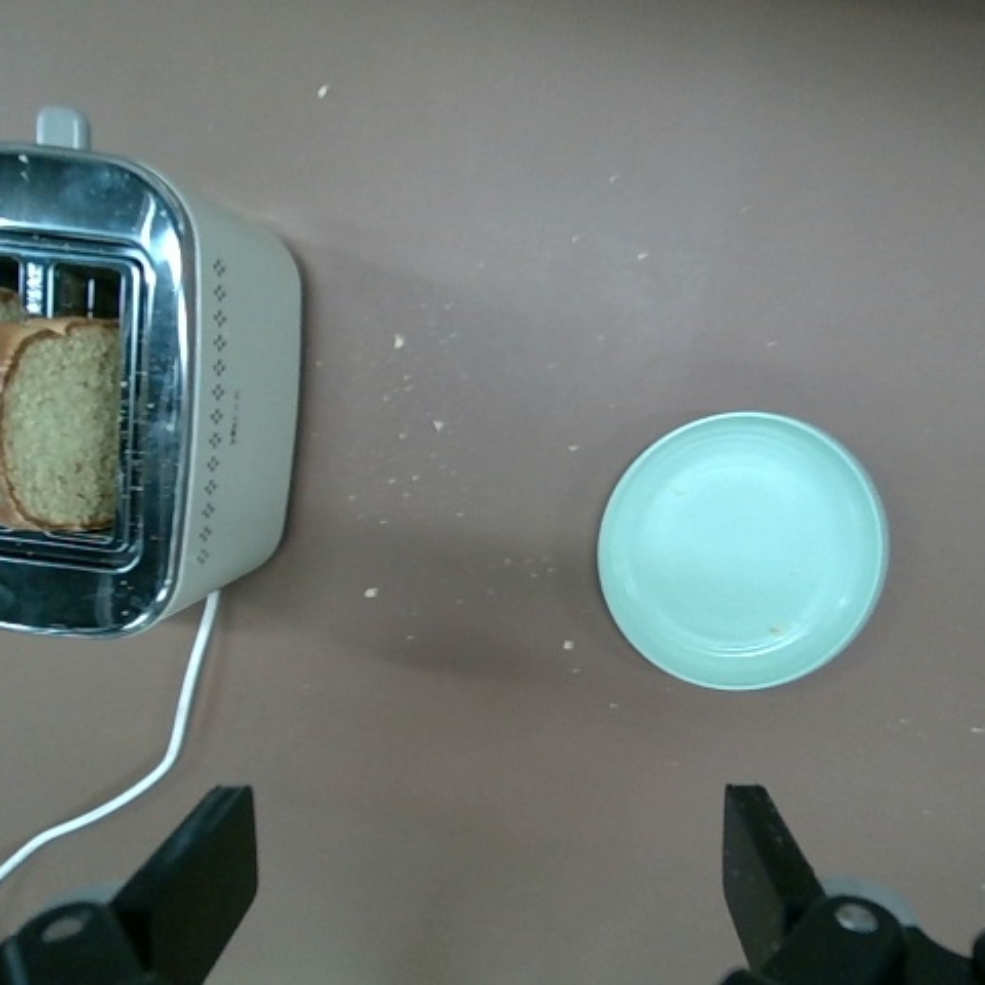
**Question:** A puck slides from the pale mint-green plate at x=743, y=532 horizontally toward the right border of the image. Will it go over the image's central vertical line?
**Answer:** No

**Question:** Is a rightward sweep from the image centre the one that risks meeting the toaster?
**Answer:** No

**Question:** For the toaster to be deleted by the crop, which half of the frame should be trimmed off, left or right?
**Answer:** Left

